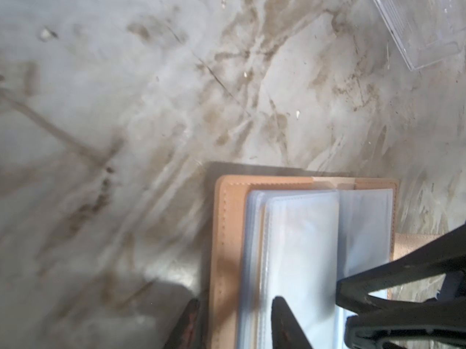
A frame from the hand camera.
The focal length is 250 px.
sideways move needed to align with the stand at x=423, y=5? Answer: Right: 16.3 cm.
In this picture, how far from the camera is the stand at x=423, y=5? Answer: 21.6 cm.
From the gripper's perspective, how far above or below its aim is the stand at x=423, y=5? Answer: Up: 11.1 cm.
